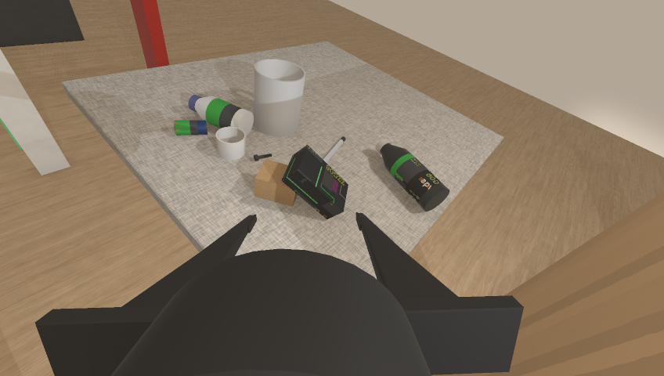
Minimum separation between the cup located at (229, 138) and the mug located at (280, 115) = 58 millimetres
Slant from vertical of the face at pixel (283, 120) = 0°
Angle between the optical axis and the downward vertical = 46°
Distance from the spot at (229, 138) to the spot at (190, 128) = 65 millimetres
